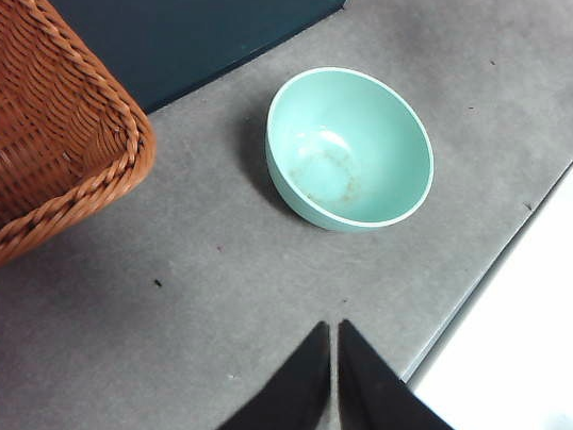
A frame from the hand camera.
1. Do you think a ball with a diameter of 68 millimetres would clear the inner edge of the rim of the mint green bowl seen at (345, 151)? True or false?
True
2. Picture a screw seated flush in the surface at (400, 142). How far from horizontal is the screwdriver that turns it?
Roughly 37 degrees
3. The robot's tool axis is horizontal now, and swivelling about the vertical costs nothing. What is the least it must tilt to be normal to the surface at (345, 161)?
Roughly 78 degrees
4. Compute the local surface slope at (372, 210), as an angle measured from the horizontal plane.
Roughly 51 degrees
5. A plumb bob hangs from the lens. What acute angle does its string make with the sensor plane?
Roughly 62 degrees
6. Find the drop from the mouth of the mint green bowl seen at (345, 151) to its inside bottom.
Roughly 50 millimetres
